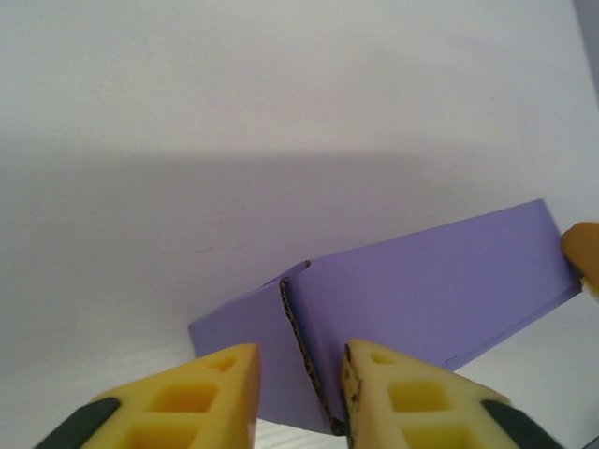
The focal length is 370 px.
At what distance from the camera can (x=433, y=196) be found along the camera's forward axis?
0.28 meters

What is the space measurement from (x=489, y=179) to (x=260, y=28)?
23.0cm

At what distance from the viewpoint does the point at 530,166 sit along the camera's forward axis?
14.39 inches

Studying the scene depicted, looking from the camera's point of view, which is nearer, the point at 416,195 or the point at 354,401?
the point at 354,401

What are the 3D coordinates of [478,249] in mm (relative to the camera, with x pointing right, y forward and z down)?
(70, 140, 9)

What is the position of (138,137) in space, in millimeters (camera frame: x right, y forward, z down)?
(-76, 177, -42)

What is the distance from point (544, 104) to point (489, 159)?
6.01 inches

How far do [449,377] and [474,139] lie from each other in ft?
0.99

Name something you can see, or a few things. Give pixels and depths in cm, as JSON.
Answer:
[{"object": "box", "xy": [440, 291], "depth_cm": 12.2}]

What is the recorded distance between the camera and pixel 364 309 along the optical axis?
0.11m

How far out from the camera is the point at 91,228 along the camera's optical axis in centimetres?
15.9

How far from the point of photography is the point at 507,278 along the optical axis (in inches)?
5.62

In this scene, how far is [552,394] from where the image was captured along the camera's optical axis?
0.31 metres

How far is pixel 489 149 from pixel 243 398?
0.34 meters

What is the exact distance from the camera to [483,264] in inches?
5.43

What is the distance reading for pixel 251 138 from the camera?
0.684 feet

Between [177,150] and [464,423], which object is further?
[177,150]

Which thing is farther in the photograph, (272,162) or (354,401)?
(272,162)
